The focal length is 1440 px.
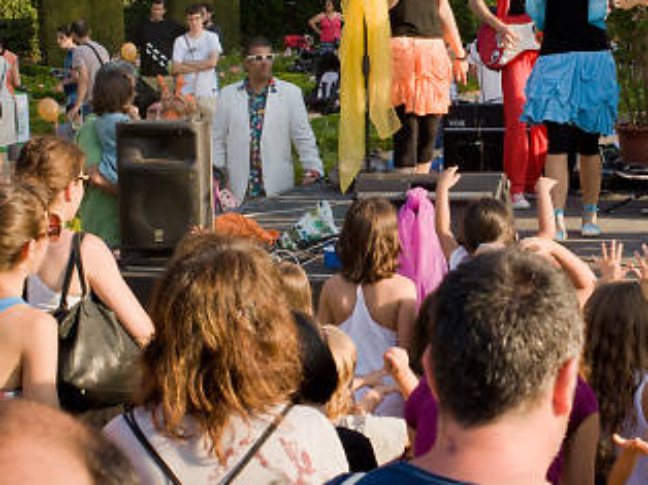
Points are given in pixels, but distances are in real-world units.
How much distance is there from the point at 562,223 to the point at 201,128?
2026 millimetres

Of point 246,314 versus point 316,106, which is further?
point 316,106

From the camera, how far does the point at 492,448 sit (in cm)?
191

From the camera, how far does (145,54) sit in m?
17.5

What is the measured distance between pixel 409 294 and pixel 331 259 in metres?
2.95

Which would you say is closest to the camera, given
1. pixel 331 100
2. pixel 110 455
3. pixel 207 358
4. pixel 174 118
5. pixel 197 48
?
pixel 110 455

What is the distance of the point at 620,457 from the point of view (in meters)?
2.82

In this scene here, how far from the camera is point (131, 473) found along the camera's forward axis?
5.55 ft

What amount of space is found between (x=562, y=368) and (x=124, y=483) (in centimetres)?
65

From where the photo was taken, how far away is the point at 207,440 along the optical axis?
2.61 m

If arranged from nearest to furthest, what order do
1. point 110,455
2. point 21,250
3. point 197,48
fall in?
point 110,455, point 21,250, point 197,48

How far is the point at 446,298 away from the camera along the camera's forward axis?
202cm

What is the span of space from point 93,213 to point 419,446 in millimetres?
5023

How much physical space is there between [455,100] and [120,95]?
4239 mm

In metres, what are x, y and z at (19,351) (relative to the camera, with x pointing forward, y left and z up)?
(3.35, 0.67, -0.24)

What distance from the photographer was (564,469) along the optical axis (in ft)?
9.49

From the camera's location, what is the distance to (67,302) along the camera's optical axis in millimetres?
3827

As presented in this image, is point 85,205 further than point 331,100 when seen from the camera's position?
No

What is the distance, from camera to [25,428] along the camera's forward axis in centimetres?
162

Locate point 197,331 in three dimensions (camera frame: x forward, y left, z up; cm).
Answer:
(265, 22, -16)

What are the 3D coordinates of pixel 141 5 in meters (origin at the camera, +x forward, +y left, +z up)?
(31.86, 3.96, 5.18)

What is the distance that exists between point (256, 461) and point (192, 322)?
273 millimetres

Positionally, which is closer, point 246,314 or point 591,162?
point 246,314
